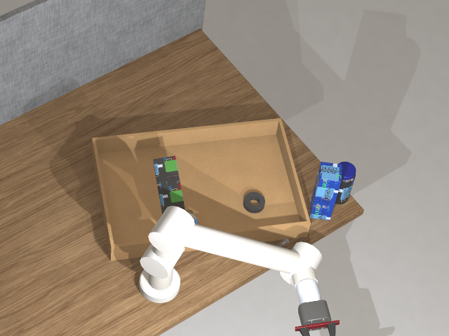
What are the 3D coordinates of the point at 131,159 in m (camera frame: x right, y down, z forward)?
(-0.289, -0.025, 3.956)

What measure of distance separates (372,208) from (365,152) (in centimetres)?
25.9

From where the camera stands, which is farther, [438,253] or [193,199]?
[438,253]

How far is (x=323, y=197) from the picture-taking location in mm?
3796

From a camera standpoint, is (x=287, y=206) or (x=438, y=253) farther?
(x=438, y=253)

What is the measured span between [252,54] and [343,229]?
87.5 cm

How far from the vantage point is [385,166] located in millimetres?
4805

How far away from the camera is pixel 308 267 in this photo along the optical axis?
3.641 m

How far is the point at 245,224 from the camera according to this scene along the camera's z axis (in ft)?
12.650

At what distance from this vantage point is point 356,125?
4.907 meters

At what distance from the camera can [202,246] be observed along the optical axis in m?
3.469

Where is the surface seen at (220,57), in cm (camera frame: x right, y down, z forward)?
(-1.3, -37.1, 423.5)

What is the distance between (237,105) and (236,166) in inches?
9.78

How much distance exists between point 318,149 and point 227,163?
0.912 meters

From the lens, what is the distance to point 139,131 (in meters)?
4.025

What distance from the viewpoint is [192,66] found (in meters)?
4.200

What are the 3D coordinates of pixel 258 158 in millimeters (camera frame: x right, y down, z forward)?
(107, -30, 4003)

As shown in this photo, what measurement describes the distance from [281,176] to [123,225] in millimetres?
526

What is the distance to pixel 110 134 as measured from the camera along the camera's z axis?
4.010m

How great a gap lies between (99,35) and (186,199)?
0.587 m
